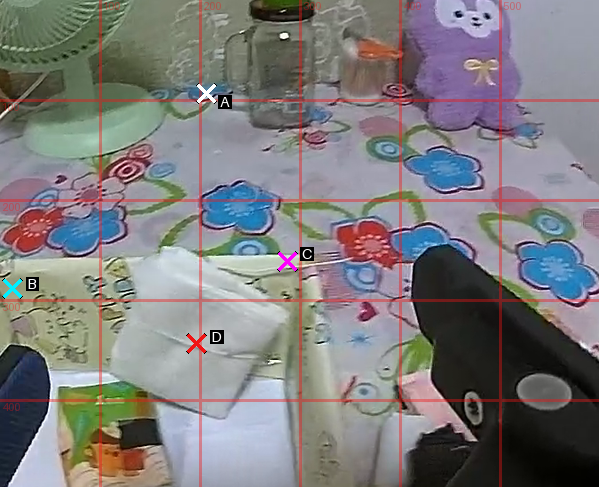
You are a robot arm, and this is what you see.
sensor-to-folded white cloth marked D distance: 272 mm
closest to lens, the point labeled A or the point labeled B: The point labeled B
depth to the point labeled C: 287 mm
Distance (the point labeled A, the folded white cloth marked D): 495 mm
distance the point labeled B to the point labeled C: 158 mm
